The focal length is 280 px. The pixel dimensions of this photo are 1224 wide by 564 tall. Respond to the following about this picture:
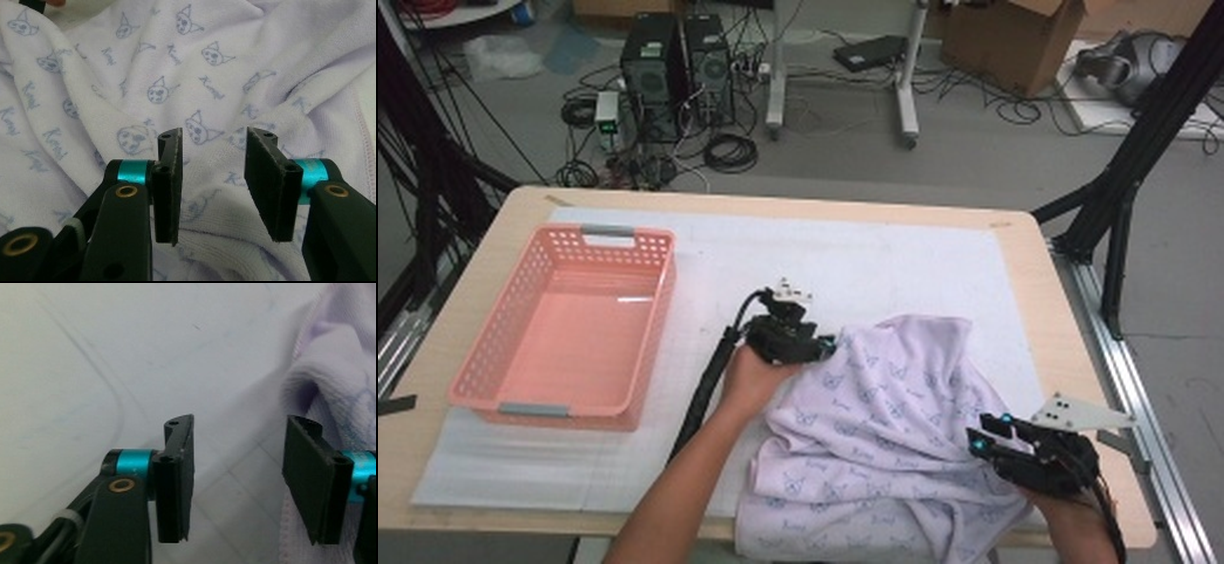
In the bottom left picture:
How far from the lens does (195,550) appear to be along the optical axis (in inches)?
3.81

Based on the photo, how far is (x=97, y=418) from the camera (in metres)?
0.119

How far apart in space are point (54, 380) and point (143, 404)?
0.039 metres

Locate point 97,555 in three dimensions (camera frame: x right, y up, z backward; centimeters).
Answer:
(-1.6, -2.3, -5.1)

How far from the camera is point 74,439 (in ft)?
0.371

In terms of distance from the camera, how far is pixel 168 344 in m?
0.149

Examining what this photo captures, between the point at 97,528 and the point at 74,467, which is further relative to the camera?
the point at 74,467

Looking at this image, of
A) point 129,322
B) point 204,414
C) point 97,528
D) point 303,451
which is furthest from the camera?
point 129,322

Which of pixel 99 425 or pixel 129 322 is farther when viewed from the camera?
pixel 129 322

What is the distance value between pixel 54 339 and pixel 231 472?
0.103 metres

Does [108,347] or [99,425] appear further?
[108,347]

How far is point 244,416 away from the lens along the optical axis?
131 mm

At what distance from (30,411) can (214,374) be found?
8.2cm

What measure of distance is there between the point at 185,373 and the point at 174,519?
0.269 ft

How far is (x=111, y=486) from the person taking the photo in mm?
69

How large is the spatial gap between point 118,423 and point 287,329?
12.1 centimetres

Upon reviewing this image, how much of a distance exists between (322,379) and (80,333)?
114 millimetres

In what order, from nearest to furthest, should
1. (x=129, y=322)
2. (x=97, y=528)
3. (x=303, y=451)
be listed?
1. (x=97, y=528)
2. (x=303, y=451)
3. (x=129, y=322)

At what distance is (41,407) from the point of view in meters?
0.118

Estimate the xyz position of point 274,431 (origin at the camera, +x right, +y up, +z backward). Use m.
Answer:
(0.040, -0.004, -0.129)

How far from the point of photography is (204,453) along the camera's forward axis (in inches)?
4.62

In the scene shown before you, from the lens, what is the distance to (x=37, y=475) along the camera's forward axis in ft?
0.341

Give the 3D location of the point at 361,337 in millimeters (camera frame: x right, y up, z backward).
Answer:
(108, 54, -167)
